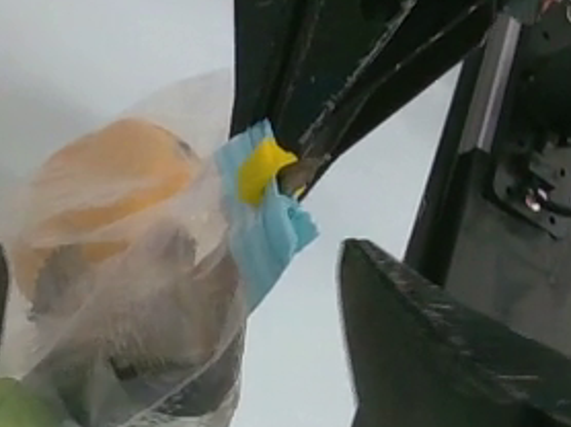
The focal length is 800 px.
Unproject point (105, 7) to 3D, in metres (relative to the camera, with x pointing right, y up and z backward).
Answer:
(-0.100, 0.115, -0.432)

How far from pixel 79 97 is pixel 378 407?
321mm

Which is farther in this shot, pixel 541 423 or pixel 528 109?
pixel 528 109

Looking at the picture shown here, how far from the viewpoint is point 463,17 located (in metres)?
0.17

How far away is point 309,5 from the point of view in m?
0.16

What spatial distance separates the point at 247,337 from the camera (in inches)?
17.03

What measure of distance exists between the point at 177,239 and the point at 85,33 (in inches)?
11.27

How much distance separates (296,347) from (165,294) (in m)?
0.29

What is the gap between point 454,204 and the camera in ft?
1.76

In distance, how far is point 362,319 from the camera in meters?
0.14

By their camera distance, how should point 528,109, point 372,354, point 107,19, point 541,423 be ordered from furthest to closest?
1. point 528,109
2. point 107,19
3. point 372,354
4. point 541,423

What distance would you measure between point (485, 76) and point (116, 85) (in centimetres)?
28.3

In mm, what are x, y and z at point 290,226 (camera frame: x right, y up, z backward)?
(1, -3, -169)

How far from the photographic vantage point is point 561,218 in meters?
0.57

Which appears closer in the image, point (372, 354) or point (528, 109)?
point (372, 354)

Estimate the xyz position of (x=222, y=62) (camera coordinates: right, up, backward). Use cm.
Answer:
(-3.8, 8.9, -46.6)

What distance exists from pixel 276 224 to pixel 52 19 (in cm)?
29.4

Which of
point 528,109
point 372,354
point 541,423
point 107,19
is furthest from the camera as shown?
point 528,109

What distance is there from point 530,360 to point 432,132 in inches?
17.88

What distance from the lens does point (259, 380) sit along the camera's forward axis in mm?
430

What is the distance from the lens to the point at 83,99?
412mm

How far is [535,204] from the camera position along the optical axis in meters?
0.56
